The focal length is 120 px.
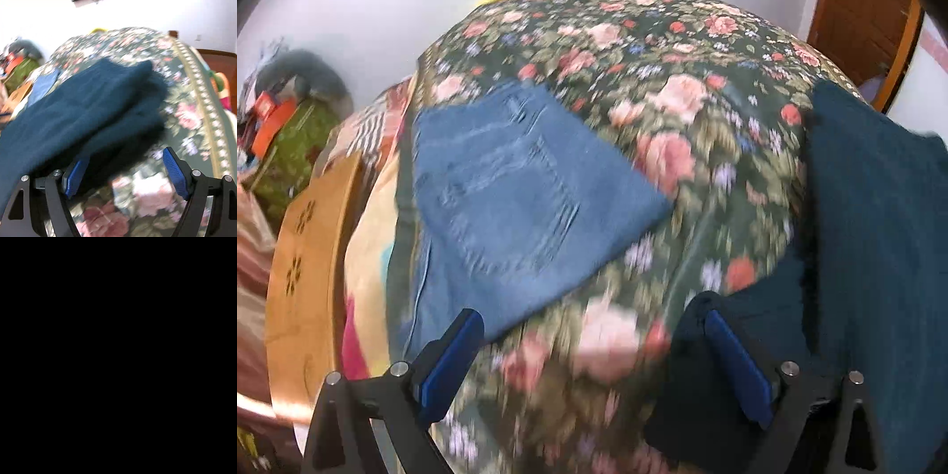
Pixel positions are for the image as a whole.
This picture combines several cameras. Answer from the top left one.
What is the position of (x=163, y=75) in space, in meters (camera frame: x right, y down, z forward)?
(0.104, -0.101, 0.255)

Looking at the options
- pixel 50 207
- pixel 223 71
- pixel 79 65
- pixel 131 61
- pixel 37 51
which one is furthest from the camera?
pixel 37 51

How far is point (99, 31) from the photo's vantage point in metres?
1.129

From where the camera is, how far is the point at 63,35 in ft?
3.655

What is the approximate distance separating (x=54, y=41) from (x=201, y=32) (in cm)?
194.9

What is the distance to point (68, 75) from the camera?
320mm

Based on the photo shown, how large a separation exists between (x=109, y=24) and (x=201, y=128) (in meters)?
1.439

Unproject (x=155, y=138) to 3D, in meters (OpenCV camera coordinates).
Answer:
(0.056, 0.030, 0.171)

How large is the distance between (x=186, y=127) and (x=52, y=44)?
173.9cm

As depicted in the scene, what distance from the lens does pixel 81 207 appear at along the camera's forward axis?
11.3 centimetres

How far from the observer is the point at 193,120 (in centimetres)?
18.4

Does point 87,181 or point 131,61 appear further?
point 131,61

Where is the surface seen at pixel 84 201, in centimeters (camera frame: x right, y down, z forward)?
(-4.3, 10.2, 11.9)

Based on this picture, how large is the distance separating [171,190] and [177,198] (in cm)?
1.5

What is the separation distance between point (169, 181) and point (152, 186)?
25 mm

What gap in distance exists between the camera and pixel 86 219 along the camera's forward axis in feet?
0.334

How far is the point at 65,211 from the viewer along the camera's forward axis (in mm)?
45

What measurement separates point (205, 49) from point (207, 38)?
189 millimetres

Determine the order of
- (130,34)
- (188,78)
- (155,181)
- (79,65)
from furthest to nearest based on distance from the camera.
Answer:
(130,34), (79,65), (188,78), (155,181)

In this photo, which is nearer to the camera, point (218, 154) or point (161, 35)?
point (218, 154)

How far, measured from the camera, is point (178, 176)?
7.0 cm

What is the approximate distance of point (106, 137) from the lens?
0.111 meters

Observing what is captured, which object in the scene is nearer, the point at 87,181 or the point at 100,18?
the point at 87,181
